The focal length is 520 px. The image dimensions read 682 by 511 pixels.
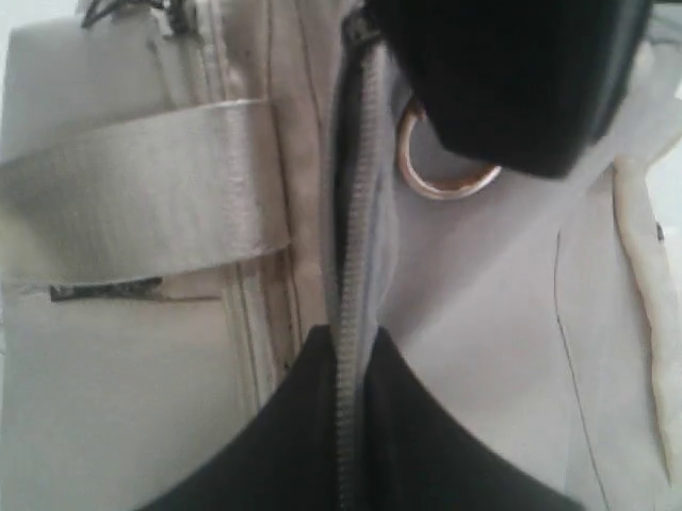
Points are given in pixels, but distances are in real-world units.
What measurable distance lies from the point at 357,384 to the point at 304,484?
0.098ft

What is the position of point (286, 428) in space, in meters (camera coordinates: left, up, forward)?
(0.008, -0.029, 0.079)

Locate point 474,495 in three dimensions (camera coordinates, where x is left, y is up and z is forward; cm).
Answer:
(-1.5, -3.0, 6.0)

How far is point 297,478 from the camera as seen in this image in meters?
0.067

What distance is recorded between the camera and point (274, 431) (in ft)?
0.258

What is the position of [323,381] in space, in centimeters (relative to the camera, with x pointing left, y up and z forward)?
(0.3, -2.6, 9.3)

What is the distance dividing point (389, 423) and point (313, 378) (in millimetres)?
19

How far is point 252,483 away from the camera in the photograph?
0.065m

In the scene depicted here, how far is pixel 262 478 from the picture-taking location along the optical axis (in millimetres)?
66

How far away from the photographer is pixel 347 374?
97 millimetres

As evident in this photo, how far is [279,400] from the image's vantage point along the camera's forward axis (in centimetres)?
8.7

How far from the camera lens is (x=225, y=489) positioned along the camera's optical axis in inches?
2.49

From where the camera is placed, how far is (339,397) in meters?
0.091

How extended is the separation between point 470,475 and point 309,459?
2.1 cm

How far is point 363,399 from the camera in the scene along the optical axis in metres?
0.091
